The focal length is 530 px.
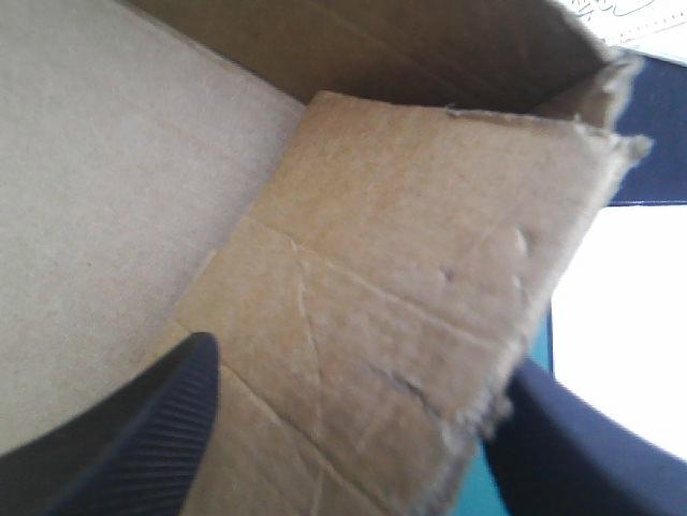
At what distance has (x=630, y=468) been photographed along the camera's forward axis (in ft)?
0.234

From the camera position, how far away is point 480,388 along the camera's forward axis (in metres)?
0.092

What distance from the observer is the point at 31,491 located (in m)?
0.061

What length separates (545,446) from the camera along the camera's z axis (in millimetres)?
85

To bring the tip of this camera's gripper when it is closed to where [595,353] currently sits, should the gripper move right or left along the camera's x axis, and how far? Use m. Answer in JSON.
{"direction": "right", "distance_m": 0.108}

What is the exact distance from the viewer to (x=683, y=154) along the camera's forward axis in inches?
9.47

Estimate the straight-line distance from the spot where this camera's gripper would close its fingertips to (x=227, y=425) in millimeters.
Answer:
30

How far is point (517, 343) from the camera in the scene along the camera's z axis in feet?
0.307

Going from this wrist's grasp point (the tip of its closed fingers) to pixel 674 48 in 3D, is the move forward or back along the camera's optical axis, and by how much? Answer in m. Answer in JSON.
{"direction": "forward", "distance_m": 0.120}

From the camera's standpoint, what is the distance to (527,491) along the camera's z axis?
0.093 meters

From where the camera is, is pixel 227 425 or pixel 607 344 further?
pixel 607 344

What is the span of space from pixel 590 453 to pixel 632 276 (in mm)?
185

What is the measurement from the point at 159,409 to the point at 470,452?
0.053 m

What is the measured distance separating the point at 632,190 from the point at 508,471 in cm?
17.7

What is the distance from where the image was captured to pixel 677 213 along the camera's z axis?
239 millimetres

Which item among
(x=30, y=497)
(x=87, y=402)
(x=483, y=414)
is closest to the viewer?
(x=30, y=497)

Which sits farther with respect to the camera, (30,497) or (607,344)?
(607,344)

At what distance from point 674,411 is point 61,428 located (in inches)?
9.61

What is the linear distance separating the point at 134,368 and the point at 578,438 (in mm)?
150

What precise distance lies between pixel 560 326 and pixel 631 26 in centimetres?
13.7

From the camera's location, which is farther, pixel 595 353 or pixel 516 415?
pixel 595 353

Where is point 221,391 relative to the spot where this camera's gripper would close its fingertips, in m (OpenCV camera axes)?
(-0.030, 0.005, 0.003)

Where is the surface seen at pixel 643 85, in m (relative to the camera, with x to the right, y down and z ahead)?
(0.135, -0.066, 0.240)

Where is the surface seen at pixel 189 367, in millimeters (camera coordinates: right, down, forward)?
(-29, 25, 100)

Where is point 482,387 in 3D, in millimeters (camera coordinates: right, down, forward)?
(24, 27, 92)

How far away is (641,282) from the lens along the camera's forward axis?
0.235 m

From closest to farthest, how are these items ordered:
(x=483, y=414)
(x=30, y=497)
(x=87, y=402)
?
1. (x=30, y=497)
2. (x=483, y=414)
3. (x=87, y=402)
